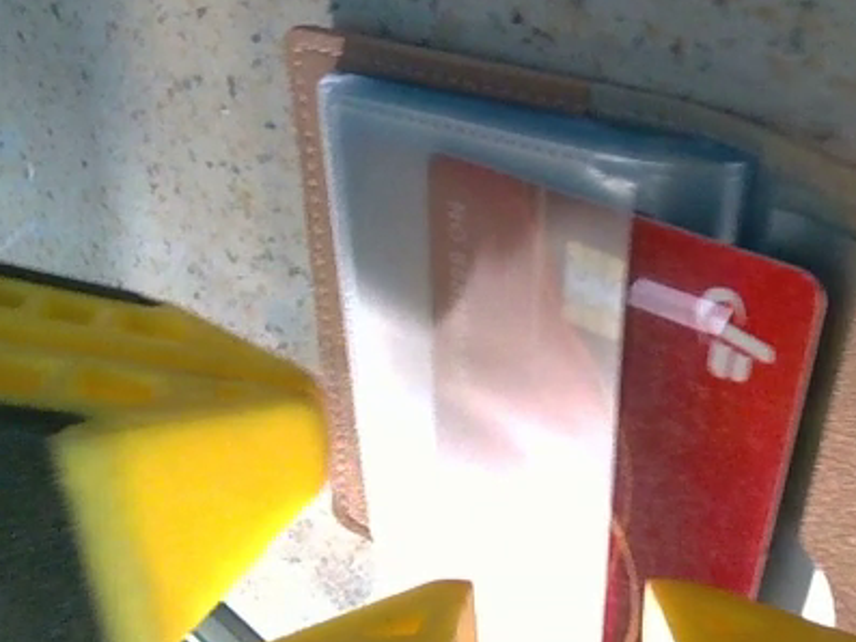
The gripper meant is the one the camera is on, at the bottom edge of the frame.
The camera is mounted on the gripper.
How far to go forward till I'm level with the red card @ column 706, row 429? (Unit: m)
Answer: around 0.016 metres
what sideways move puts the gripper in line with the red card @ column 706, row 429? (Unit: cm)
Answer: right by 1.8 centimetres
